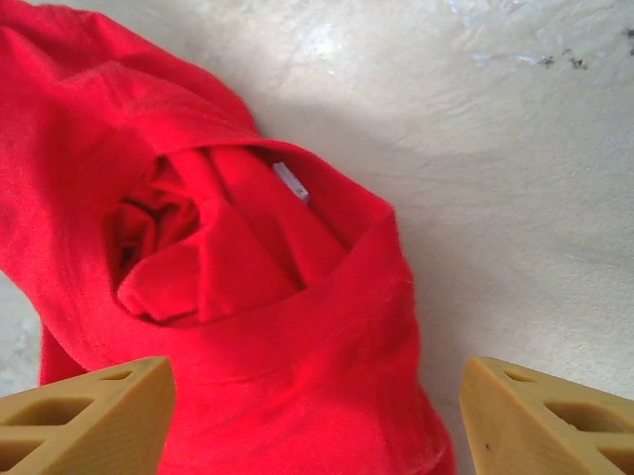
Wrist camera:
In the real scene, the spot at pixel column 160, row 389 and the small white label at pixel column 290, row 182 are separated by 10 centimetres, point to point.
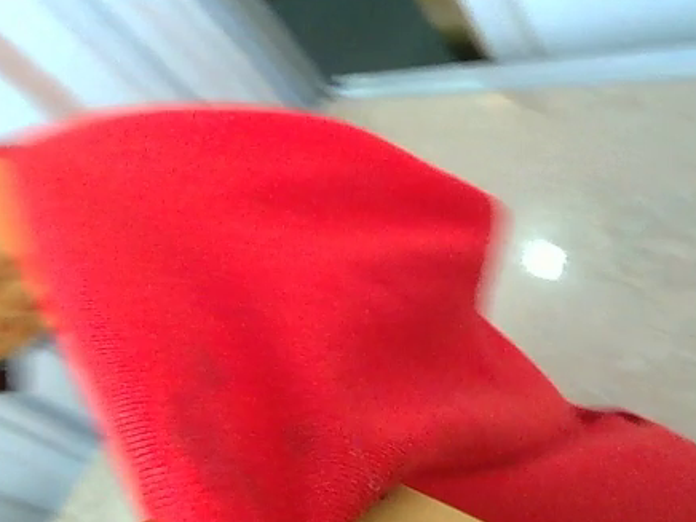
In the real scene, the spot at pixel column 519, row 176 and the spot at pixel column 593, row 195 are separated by 7 centimetres, point to point.
